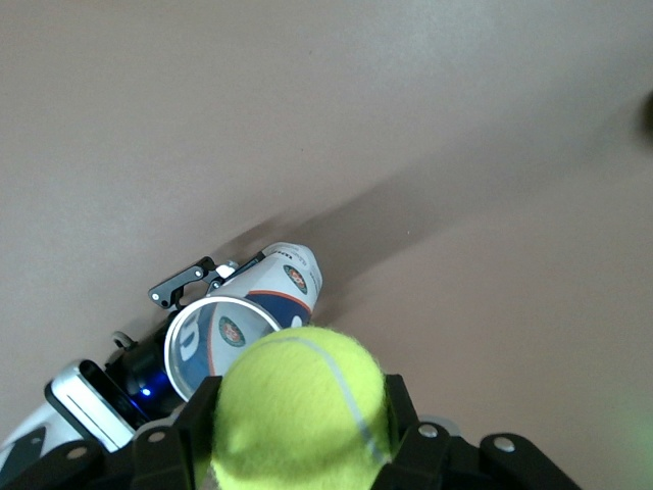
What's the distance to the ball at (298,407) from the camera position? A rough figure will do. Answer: 12 cm
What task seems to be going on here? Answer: putting a tennis ball into a cup
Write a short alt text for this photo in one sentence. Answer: A gripper holds a yellow-green tennis ball near a printed cup held by another robot gripper, above a plain pale surface.
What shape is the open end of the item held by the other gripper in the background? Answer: round
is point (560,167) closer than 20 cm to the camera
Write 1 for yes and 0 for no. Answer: 0
